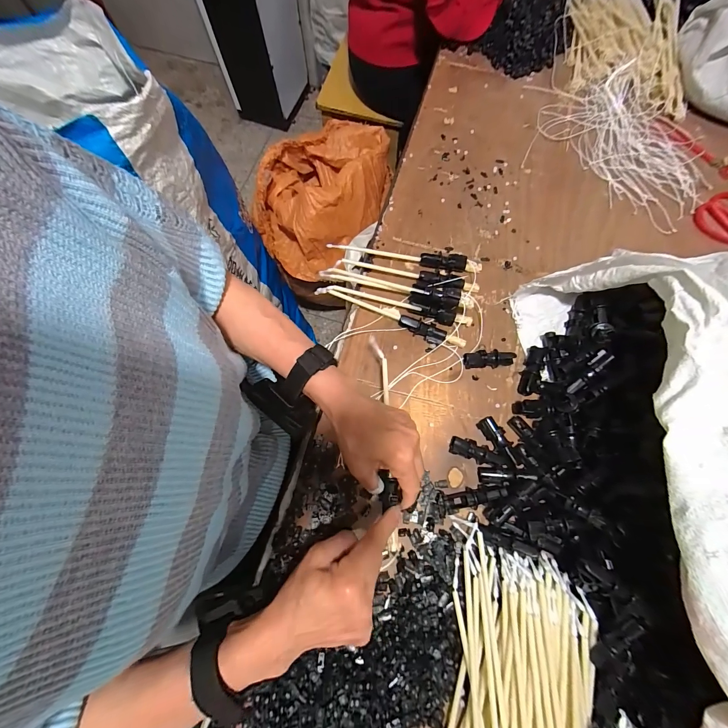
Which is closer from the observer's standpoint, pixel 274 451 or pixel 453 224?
pixel 274 451

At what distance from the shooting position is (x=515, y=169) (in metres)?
0.535

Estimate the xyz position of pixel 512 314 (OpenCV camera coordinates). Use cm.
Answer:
(21.6, -7.1, 46.6)

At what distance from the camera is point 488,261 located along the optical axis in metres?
0.488

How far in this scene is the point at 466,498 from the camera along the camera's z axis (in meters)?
0.387

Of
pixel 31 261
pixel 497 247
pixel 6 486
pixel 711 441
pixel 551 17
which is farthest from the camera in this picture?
pixel 551 17

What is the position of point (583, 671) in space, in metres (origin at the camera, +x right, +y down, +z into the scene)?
(0.218, 0.305, 0.319)

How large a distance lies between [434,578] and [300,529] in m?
0.164

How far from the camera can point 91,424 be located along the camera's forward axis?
15.7cm

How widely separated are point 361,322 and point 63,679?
0.400m

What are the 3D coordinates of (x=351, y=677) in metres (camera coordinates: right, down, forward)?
(-0.012, 0.321, 0.328)

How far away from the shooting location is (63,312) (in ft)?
0.516

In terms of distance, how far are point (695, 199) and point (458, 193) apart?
37.5cm

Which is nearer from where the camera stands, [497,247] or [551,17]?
[497,247]

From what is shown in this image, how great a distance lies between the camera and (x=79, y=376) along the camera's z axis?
0.510 feet

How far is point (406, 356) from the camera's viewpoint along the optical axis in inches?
17.57

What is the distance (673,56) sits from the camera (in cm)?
54.1

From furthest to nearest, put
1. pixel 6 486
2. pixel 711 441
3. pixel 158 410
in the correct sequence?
pixel 711 441
pixel 158 410
pixel 6 486

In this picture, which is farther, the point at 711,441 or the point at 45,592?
the point at 711,441

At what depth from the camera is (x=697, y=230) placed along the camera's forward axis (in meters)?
0.499

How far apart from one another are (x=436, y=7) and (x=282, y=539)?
0.840 m

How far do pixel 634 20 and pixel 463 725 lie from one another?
108.7 cm

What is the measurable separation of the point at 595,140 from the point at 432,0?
353mm
